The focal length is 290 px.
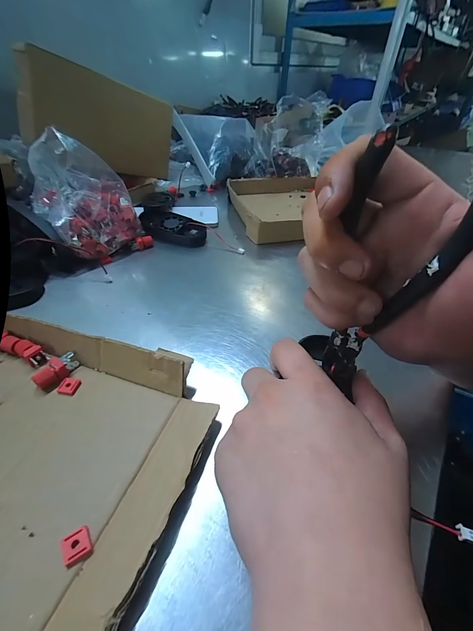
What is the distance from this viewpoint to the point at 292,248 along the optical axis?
0.420 meters

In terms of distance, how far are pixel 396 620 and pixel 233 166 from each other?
27.68 inches

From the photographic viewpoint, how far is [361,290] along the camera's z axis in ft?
0.469

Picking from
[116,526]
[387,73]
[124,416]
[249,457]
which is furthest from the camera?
[387,73]

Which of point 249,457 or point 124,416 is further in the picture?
point 124,416

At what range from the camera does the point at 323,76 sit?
4.798ft

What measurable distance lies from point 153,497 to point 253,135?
73.8 cm

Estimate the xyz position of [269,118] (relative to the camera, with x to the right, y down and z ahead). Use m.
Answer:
(0.102, -0.601, 0.870)

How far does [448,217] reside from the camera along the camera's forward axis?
12.7cm

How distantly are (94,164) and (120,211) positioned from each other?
0.202 feet

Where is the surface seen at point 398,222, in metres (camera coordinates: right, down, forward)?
(0.077, -0.044, 0.136)

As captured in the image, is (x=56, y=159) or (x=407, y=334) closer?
(x=407, y=334)

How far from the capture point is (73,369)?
24.6 cm

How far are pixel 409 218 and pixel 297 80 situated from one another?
5.219 feet

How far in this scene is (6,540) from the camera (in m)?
0.155

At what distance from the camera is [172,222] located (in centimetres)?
44.5

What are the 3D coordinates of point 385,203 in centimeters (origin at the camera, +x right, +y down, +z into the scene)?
(7.1, -5.4, 13.7)

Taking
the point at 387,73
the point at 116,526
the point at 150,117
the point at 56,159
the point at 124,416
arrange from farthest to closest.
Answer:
the point at 387,73 > the point at 150,117 > the point at 56,159 > the point at 124,416 > the point at 116,526

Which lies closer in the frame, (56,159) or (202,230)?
(56,159)

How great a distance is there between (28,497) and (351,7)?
1.548 metres

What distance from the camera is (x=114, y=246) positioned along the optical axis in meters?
0.395

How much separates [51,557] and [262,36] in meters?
1.476

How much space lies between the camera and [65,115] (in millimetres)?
487
